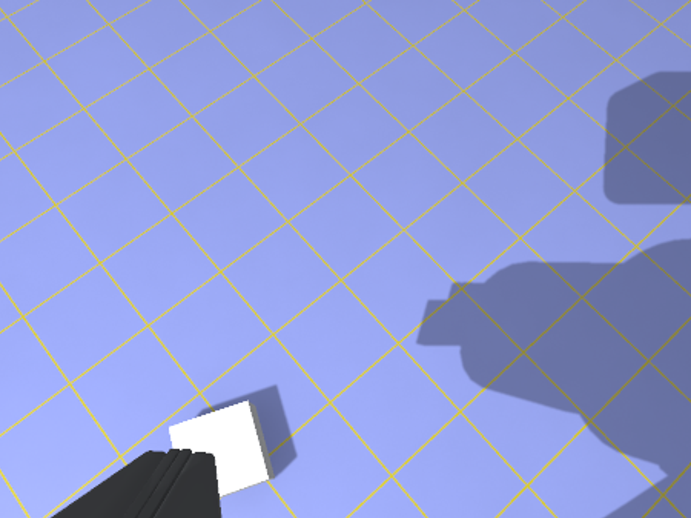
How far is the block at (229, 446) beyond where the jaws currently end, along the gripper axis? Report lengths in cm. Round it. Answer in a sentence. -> The fingertips would draw level with the block at (229, 446) after a forward move of 8 centimeters.
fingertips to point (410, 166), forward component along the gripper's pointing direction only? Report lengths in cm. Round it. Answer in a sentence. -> Depth-wise, along the approach, point (410, 166) lies in front of the fingers by 17 centimeters.
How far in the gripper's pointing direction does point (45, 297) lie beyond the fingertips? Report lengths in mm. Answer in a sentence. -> Ignoring sideways offset, point (45, 297) is ahead of the fingertips along the gripper's pointing direction by 125 millimeters.
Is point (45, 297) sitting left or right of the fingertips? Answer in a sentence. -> Relative to the end effector, point (45, 297) falls on the left.
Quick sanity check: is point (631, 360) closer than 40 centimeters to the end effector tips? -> yes
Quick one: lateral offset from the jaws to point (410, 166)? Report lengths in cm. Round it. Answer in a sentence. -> The left/right gap between the gripper fingers and point (410, 166) measures 4 centimeters right.
